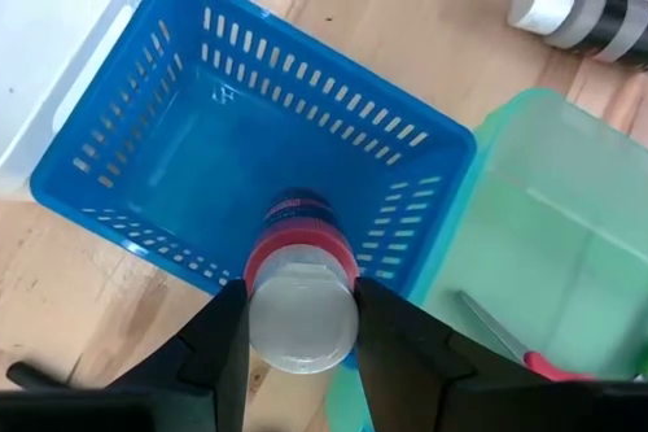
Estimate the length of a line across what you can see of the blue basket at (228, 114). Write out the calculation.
Real size ≈ 15.3 cm
Edge pixels: (95, 75), (435, 264)
Size in the image = √((435 − 95)² + (264 − 75)²) = 389 px
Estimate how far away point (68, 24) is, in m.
0.22
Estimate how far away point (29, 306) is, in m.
0.21
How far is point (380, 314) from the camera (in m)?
0.09
